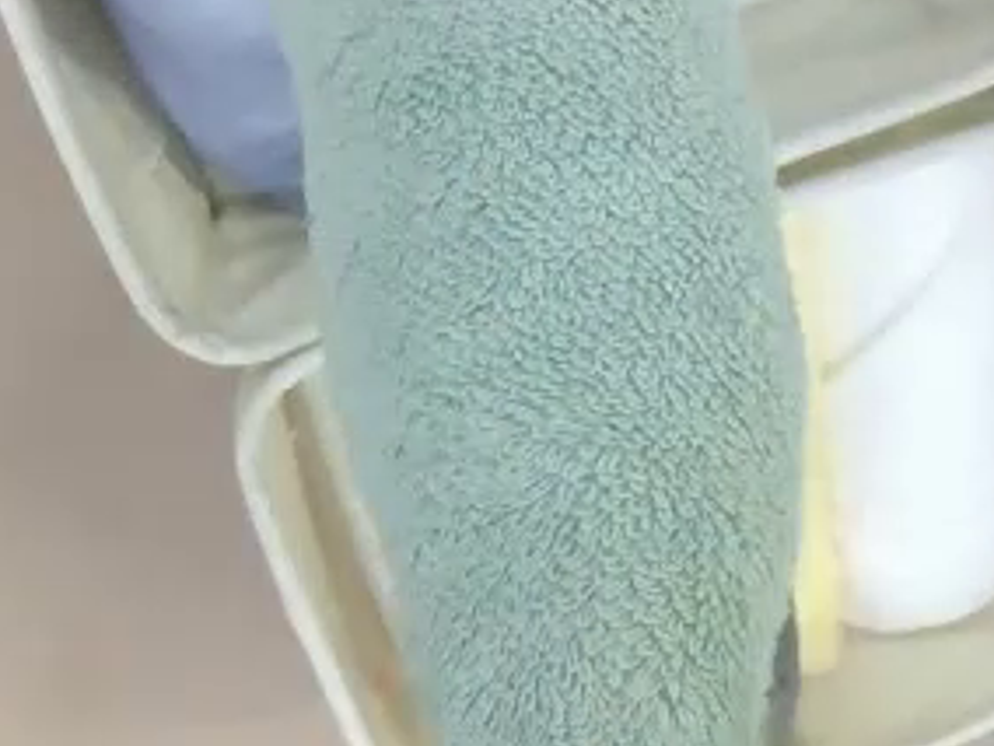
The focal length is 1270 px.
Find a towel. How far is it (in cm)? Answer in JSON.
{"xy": [558, 316], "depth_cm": 11.6}
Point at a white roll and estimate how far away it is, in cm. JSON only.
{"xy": [915, 236], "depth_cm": 42.2}
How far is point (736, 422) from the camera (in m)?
0.118
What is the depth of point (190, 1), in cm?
32.6
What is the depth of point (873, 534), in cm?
47.7
